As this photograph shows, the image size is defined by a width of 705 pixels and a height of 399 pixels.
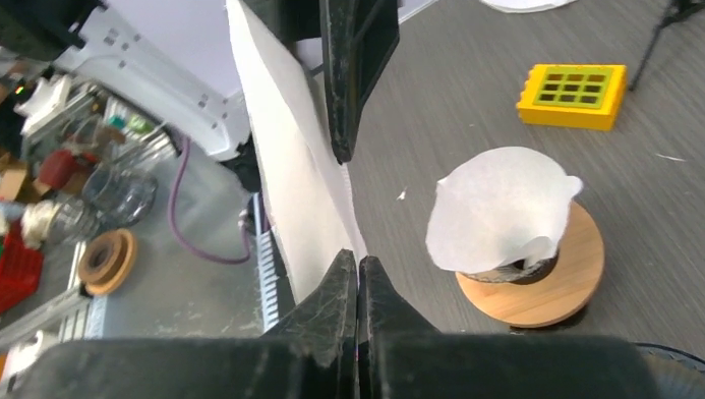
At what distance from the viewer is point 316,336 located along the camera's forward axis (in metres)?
0.08

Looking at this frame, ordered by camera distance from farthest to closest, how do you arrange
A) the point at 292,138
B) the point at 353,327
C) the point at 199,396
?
the point at 292,138, the point at 353,327, the point at 199,396

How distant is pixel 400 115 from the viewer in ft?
2.09

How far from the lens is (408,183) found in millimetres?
574

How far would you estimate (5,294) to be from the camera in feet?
8.01

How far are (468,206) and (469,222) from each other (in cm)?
1.2

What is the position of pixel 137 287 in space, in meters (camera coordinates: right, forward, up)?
(-0.367, 0.760, -0.151)

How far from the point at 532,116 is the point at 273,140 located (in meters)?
0.44

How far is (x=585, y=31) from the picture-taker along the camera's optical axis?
1.779 ft

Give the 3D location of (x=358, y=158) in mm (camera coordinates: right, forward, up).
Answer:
(10, 640, 59)

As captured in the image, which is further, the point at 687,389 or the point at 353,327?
the point at 687,389

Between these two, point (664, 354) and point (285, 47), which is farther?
point (664, 354)

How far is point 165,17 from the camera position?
0.74 meters

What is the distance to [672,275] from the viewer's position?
37.8 centimetres

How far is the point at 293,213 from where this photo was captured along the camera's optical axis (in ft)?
0.48

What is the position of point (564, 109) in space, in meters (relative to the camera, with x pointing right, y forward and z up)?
(0.231, 0.472, 0.098)

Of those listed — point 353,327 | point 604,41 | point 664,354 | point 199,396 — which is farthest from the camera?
point 604,41

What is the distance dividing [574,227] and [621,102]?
218 millimetres

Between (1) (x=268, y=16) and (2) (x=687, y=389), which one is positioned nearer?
(1) (x=268, y=16)

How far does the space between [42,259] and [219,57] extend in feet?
8.09

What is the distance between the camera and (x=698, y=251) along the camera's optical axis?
0.38 meters

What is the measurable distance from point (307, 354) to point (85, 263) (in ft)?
2.97

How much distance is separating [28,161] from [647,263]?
1.66 metres
